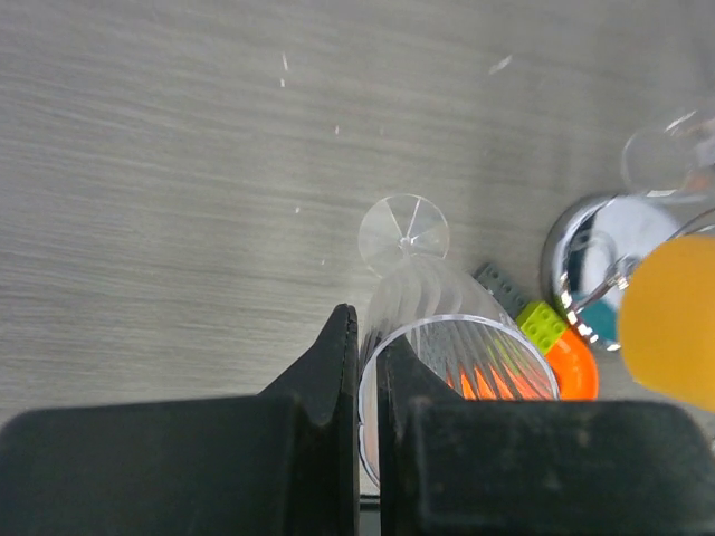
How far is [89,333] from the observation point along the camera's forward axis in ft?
1.17

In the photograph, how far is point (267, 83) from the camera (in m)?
0.39

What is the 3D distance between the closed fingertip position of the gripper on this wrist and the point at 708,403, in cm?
15.4

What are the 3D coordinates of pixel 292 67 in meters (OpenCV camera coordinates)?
(-0.052, -0.161, 0.389)

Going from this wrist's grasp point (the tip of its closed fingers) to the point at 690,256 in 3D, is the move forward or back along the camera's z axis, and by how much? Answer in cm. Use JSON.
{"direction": "forward", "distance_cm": 6.3}

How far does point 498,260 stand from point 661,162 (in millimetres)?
197

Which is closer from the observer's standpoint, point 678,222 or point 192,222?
point 192,222

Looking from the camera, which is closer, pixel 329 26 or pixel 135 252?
pixel 135 252

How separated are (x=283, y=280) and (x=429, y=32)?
245mm

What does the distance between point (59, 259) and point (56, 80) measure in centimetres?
13.1

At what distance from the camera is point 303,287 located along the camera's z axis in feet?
1.25

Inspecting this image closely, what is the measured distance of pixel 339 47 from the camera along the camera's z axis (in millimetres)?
397

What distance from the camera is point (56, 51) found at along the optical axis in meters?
0.36

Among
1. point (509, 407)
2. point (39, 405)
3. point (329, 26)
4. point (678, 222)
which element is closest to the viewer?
point (509, 407)

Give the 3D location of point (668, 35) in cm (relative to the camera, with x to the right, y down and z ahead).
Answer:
(30.5, -22.8, 45.2)

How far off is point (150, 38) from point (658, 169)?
0.46 m

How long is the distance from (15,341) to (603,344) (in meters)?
0.46

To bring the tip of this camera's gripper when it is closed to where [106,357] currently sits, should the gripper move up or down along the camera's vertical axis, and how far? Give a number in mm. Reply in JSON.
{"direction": "down", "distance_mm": 46}

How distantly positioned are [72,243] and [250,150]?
146 millimetres

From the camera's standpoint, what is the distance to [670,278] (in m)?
0.21

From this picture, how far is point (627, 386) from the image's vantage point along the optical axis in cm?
42.6

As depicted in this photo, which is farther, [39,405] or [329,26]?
[329,26]

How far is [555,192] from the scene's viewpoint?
423mm

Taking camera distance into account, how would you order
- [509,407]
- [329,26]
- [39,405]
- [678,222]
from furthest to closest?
[678,222] → [329,26] → [39,405] → [509,407]

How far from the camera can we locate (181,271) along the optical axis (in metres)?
0.37

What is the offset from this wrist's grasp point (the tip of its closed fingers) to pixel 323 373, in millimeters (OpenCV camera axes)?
(-12, 2, -54)

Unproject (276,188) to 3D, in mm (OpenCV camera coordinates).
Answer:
(-63, -63, 383)
